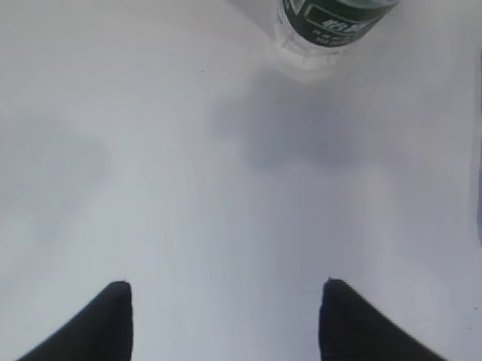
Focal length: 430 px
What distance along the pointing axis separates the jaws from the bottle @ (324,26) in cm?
About 14.0 cm, forward only.
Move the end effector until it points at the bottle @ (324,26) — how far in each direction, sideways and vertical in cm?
Shift 5.1 cm to the right and 7.4 cm up.
